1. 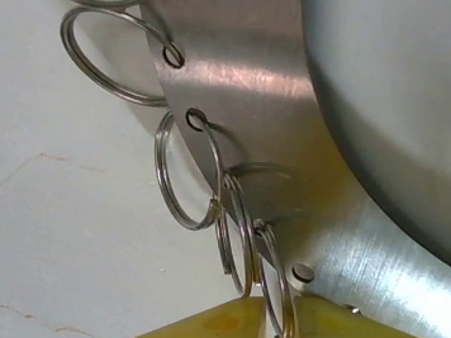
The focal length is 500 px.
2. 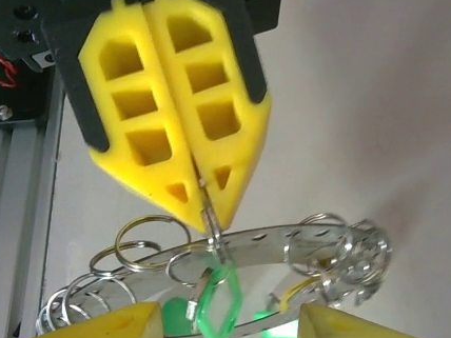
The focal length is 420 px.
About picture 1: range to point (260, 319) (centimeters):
8.2
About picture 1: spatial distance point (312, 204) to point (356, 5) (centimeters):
3.5
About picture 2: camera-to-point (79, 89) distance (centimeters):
10.7
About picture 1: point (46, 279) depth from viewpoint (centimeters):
15.5
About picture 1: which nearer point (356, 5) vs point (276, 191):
point (356, 5)
